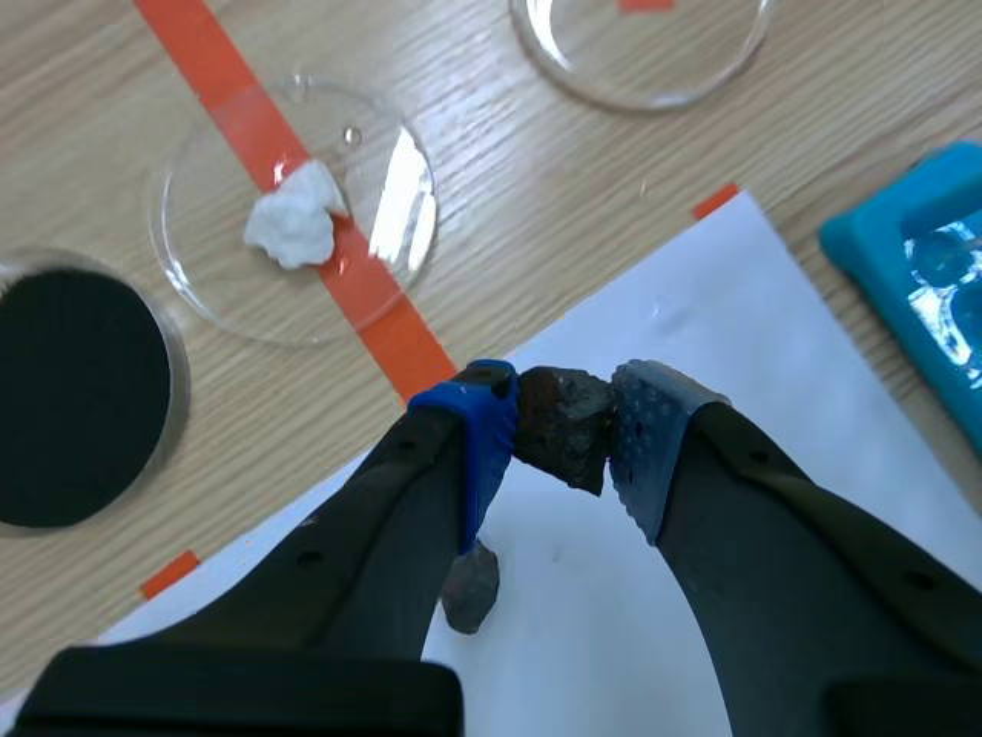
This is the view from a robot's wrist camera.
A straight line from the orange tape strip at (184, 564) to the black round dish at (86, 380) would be 7 cm long.
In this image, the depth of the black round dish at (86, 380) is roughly 19 cm.
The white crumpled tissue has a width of 3 cm.
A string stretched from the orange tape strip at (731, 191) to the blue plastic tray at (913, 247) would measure 6 cm.
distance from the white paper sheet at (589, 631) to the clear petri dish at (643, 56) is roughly 19 cm
